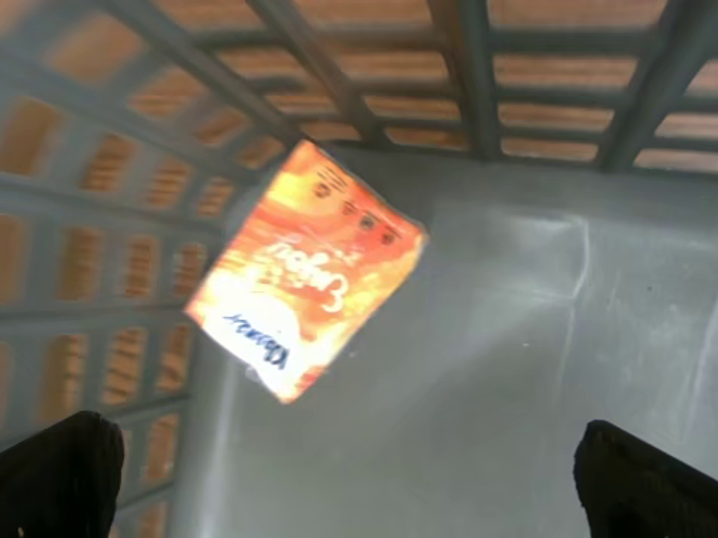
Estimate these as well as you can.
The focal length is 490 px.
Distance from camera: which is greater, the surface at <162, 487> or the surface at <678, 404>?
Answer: surface at <162, 487>
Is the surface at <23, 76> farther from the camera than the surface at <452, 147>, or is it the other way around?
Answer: surface at <452, 147>
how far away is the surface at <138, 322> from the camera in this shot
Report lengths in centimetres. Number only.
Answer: 16.3
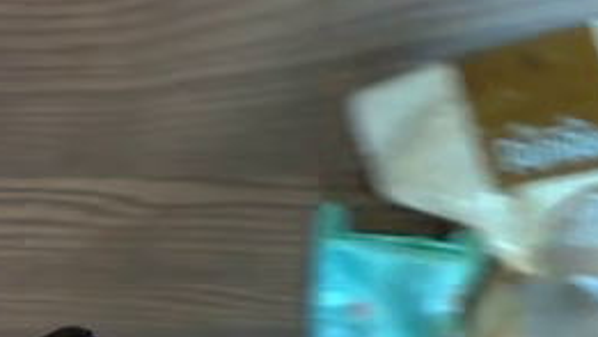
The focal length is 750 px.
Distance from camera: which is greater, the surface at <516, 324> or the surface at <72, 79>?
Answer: surface at <72, 79>
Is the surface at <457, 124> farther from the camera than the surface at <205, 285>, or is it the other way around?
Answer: surface at <205, 285>
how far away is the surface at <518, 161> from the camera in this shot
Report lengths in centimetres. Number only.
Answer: 28.0
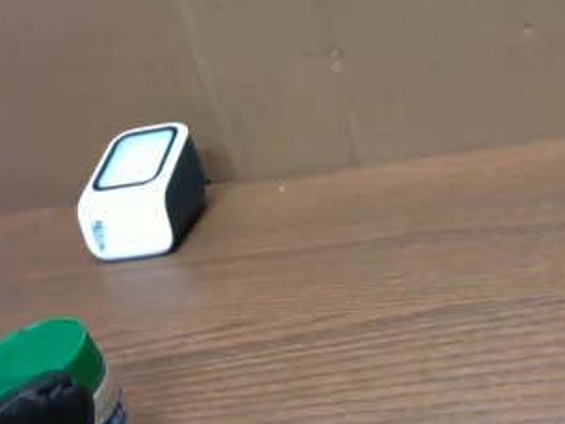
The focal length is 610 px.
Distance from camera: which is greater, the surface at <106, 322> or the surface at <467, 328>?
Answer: surface at <106, 322>
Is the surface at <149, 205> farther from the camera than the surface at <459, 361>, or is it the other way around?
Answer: surface at <149, 205>
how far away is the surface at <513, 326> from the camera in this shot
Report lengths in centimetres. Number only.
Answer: 35.9
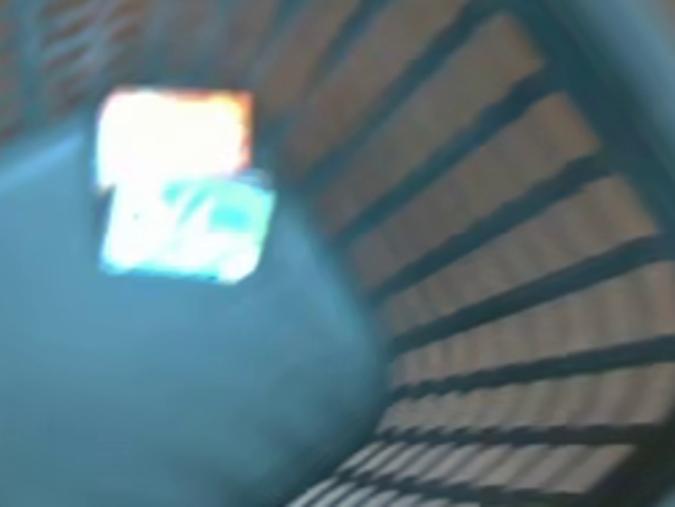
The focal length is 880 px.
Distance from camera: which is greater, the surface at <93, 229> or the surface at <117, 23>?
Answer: surface at <93, 229>
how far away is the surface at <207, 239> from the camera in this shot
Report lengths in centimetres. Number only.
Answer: 47.5
